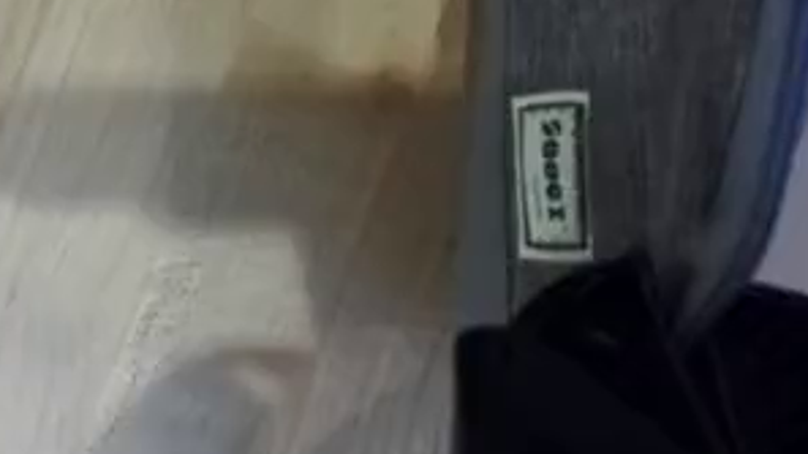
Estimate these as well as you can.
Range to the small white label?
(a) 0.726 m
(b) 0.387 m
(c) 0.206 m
c

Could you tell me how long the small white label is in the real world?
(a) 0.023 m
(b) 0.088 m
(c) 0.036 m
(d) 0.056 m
c

